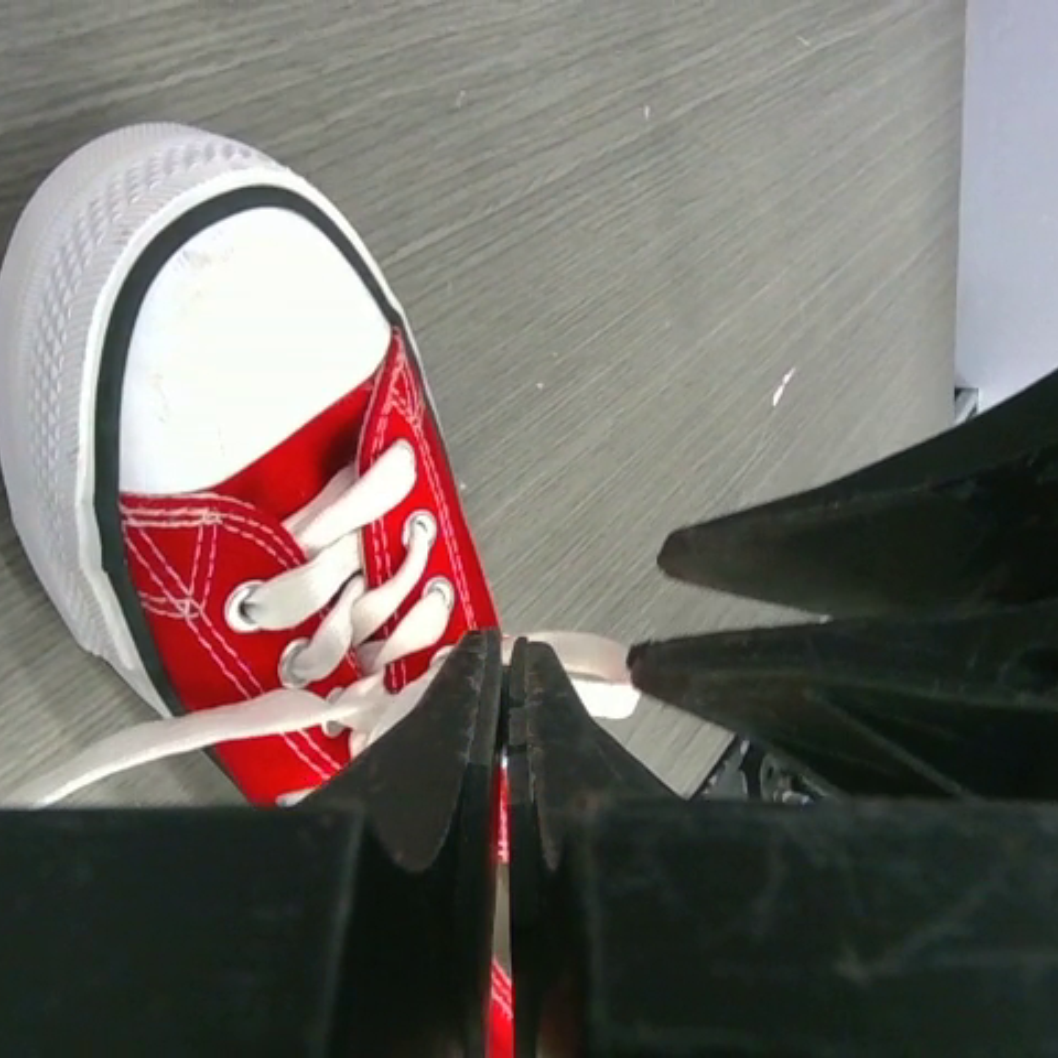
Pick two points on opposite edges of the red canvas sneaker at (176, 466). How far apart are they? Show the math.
Physical size ≈ 8.7 cm
Edge pixels: (5, 479), (444, 448)
Size in pixels = sqrt((444 - 5)^2 + (479 - 448)^2) = 440 px
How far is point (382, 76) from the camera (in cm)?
22.7
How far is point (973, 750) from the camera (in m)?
0.180
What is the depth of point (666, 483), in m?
0.369
